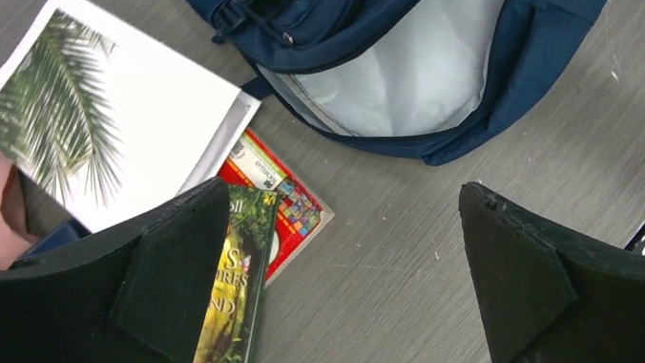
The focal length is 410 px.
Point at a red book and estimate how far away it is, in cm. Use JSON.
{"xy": [285, 202], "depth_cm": 38.5}
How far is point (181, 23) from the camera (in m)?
0.451
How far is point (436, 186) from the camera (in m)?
0.386
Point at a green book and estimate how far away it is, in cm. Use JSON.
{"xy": [236, 288], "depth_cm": 36.4}
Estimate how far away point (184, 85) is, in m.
0.370
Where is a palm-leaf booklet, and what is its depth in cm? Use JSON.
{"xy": [109, 106], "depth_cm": 38.2}
